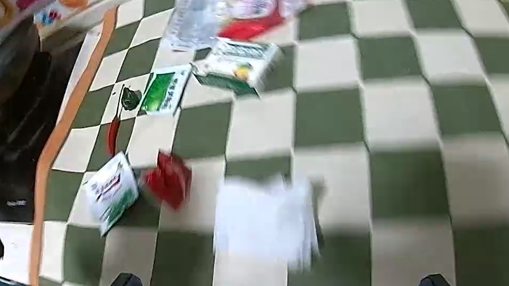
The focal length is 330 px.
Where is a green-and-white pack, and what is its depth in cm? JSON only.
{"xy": [239, 64], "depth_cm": 39.6}
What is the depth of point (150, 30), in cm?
50.6
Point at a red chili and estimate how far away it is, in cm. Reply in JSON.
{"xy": [114, 133], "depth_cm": 43.0}
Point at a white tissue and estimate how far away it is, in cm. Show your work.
Location: (266, 220)
Edge pixels: (215, 218), (319, 225)
Size in the image = √((319 - 215)² + (225 - 218)²) = 104 px
True size ≈ 10.7 cm
Distance = focal length · true size / size in the image = 330 · 10.7 / 104 = 34.0 cm
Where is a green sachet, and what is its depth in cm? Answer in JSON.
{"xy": [163, 90], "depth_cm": 43.3}
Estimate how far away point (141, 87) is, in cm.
45.3
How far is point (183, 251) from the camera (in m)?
0.33
